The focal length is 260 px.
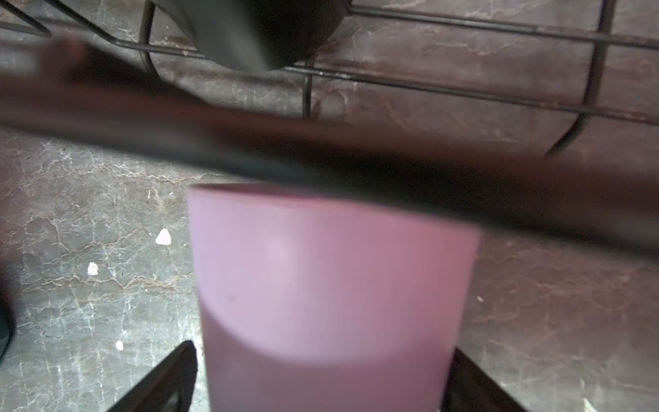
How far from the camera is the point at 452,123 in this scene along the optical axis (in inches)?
5.06

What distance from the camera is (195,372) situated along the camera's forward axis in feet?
0.257

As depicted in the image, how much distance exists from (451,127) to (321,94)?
0.213 ft

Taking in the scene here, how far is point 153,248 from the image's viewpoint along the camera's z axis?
0.449 ft

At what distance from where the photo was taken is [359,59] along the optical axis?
0.432 feet

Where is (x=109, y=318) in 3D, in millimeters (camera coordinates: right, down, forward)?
(-126, 60, 138)

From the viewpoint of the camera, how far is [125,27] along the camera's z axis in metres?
0.140

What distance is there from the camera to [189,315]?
0.135 m

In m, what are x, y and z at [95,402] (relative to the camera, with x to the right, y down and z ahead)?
(-0.135, 0.105, 0.137)

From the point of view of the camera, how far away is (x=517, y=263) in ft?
0.412

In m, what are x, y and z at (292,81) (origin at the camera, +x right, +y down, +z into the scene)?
(-0.020, -0.060, 0.134)

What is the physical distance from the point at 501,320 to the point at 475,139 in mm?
80

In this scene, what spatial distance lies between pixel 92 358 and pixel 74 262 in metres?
0.052

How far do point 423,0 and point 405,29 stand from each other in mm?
15

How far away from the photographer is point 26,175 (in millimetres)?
143

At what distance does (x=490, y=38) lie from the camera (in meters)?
0.128

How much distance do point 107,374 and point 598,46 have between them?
29.2cm

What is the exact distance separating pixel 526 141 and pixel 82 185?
0.236 meters
